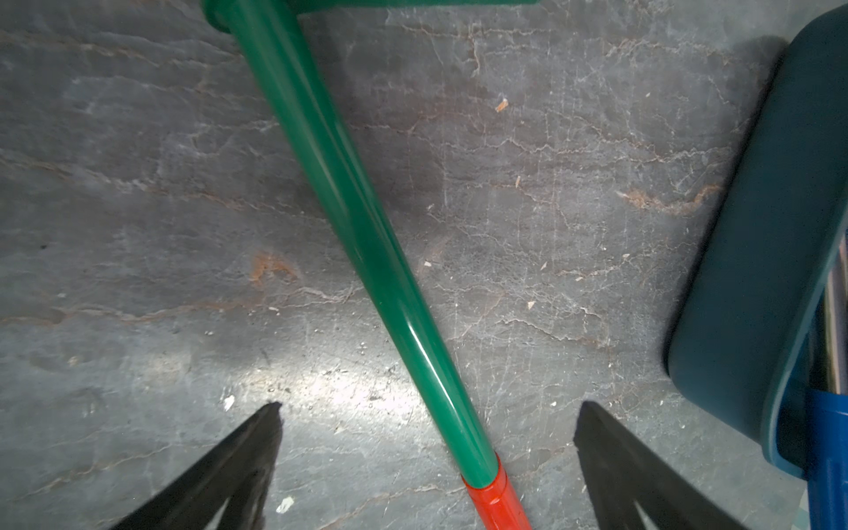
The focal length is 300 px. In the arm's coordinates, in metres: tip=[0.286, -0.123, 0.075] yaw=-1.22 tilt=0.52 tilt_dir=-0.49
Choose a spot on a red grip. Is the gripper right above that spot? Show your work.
Red grip: at (499, 509)
Spot straight below the gripper: (377, 346)
Gap right in the image: about 0.062 m
Gap up in the image: about -0.092 m
Image right, in the arm's axes = (cos(yaw), sin(yaw)) = (cos(-1.22), sin(-1.22)) = (0.344, -0.939)
Image up, in the arm's axes = (-sin(yaw), cos(yaw)) = (0.939, 0.344)
Move = gap right * image right + gap up * image up = 0.062 * (0.344, -0.939) + (-0.092) * (0.939, 0.344) = (-0.065, -0.090) m
Target = tip + move = (0.286, -0.123) + (-0.065, -0.090) = (0.221, -0.213) m
Distance to move = sqrt((-0.065)^2 + (-0.090)^2) = 0.111 m
Lined up (within 0.02 m)? 0.111 >= 0.02, so no
